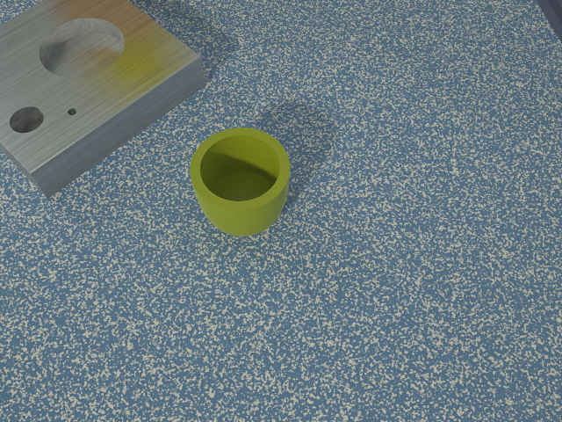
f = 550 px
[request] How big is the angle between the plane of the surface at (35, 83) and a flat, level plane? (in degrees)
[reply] Approx. 0°
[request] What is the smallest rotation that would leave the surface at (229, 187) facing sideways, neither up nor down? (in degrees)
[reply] Approx. 90°
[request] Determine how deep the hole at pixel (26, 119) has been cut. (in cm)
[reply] Approx. 1 cm
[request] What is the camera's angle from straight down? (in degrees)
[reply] Approx. 30°
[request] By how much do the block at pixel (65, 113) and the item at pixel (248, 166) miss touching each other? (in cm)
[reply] Approx. 5 cm
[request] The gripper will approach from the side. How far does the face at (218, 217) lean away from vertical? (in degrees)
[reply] Approx. 4°
